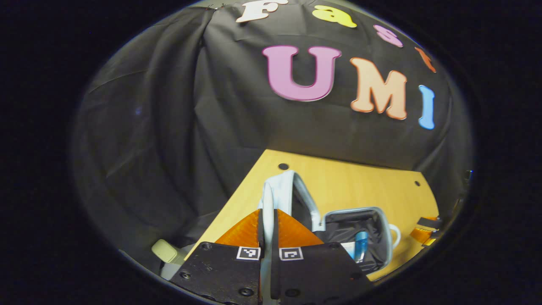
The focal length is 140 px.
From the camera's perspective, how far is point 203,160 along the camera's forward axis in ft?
2.356

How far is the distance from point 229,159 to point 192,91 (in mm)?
507

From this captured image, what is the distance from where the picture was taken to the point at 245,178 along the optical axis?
550mm

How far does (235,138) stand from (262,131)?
16.9 cm

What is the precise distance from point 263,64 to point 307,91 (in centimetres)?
23.7

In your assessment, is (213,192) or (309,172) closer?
(309,172)

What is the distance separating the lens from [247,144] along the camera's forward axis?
76.4cm

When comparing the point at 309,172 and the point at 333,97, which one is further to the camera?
the point at 309,172

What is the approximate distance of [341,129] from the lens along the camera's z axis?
54.7 cm

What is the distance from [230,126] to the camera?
701 millimetres

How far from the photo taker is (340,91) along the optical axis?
17.47 inches

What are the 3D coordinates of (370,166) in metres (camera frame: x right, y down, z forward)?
(0.552, 0.069, 0.597)

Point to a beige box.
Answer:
[165,251]

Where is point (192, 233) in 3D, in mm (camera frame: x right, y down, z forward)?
(-524, 591, 648)

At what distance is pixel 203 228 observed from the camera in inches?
27.96

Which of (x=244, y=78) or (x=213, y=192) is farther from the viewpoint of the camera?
(x=213, y=192)

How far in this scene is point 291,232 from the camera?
9.0 centimetres

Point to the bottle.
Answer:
[360, 247]

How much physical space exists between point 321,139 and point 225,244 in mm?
627
